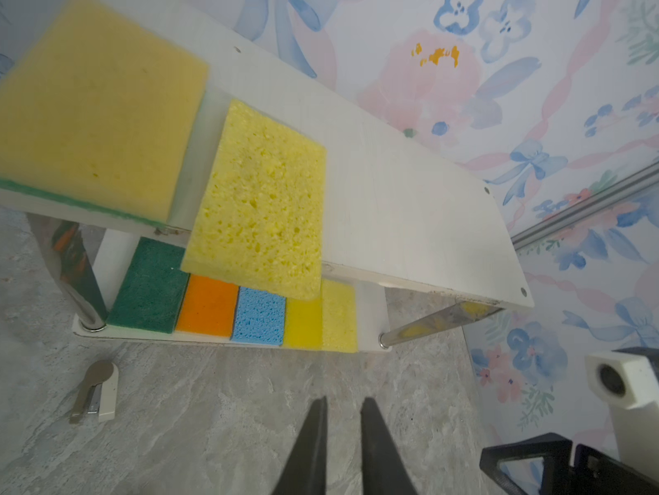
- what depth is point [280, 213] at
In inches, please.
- about 7.2 inches
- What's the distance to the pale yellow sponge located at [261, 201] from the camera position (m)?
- about 0.179 meters
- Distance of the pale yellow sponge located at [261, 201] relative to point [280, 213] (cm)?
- about 1.4 centimeters
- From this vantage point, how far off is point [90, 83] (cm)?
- about 14.7 centimeters
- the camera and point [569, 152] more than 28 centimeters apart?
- yes
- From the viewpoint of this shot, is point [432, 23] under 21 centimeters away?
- no
